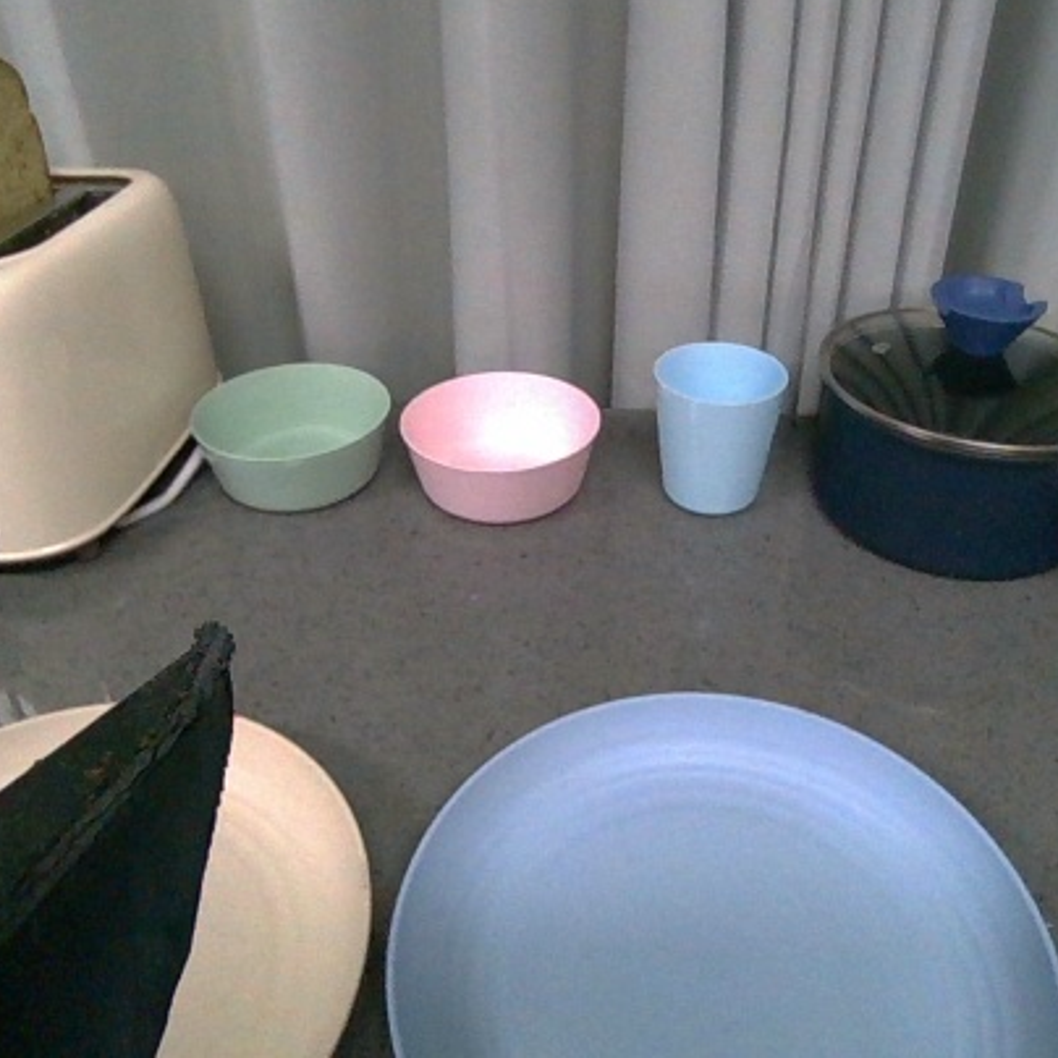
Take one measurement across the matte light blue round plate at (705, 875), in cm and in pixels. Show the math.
Actual size ~ 21.4 cm
Opposite edges: (407, 875), (1017, 875)
Apparent size = 1017 - 407 = 610 px
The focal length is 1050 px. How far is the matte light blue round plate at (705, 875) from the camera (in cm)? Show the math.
Depth = focal length * actual size / apparent size = 1050 * 21.4 / 610 = 36.8 cm
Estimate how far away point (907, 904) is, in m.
0.38
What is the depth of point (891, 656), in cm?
50.0
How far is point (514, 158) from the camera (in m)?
0.60
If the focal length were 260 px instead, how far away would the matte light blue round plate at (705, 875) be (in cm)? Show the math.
Depth = focal length * actual size / apparent size = 260 * 21.4 / 610 = 9.1 cm
